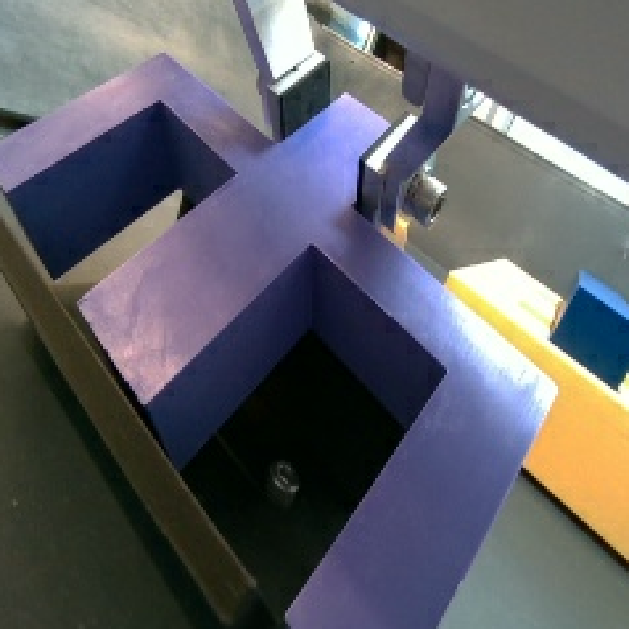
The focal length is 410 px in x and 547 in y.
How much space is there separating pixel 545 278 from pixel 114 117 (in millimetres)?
485

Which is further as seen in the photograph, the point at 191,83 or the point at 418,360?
the point at 191,83

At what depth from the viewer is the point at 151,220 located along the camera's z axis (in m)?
0.248

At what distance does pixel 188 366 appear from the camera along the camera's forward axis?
0.094 m

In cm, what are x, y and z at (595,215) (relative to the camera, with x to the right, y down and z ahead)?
(31.8, -8.4, 46.0)

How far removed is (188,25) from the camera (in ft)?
1.250

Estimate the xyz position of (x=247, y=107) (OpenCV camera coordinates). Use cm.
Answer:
(-7.1, -16.5, 43.5)

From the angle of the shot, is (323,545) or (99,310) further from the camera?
(323,545)

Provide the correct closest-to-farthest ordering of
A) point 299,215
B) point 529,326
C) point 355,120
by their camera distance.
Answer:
point 299,215 → point 355,120 → point 529,326

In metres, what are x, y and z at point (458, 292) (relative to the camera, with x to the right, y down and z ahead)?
(0.084, -0.010, 0.239)

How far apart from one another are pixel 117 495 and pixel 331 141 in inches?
3.93

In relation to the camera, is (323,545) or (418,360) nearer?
(418,360)

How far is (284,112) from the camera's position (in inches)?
5.07

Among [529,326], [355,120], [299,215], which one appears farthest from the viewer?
[529,326]

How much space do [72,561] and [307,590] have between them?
2.35 inches

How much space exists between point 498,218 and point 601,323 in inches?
12.36

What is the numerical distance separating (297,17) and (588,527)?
0.781 feet

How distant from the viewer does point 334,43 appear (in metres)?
0.613

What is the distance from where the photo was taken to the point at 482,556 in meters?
0.164

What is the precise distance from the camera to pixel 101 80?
294mm

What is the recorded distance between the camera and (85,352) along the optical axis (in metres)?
0.087

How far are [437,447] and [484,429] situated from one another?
0.45 inches

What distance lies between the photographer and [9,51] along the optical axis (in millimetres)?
247
